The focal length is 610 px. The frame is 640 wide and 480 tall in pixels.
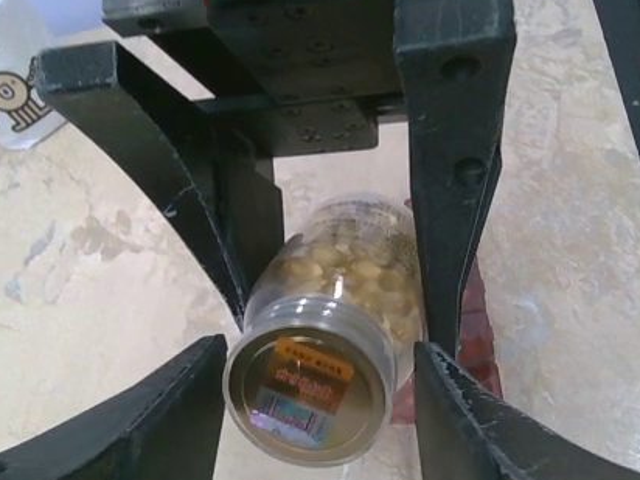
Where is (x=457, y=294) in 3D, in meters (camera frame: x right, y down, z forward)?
(0.038, 0.015, 0.166)

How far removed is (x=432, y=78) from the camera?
0.390 feet

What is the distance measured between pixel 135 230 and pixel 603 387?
1.111 feet

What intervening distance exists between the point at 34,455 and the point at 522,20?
1.581 ft

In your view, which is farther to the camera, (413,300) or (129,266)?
(129,266)

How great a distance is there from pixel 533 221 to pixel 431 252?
230 millimetres

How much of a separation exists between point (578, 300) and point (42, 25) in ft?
1.634

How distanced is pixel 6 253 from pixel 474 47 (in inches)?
18.80

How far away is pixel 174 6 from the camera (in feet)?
0.438

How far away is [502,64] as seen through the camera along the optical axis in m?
0.115

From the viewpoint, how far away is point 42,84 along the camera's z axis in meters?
0.132

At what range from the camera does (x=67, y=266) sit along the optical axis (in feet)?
1.528

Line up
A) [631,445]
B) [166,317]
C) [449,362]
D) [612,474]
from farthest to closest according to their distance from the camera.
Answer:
[166,317] > [631,445] > [449,362] > [612,474]

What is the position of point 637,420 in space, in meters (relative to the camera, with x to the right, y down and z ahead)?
(0.155, 0.088, 0.283)

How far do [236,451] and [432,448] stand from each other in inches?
9.96

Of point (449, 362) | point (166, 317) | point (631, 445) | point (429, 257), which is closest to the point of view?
point (449, 362)

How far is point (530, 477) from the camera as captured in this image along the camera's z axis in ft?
0.230

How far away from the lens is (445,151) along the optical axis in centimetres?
13.9

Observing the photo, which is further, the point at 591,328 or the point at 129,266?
the point at 129,266

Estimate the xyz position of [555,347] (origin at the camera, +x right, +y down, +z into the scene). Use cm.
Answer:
(12.7, 5.8, 31.7)

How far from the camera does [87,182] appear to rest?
0.517m

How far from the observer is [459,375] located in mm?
119

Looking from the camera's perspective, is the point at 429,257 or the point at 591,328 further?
the point at 591,328
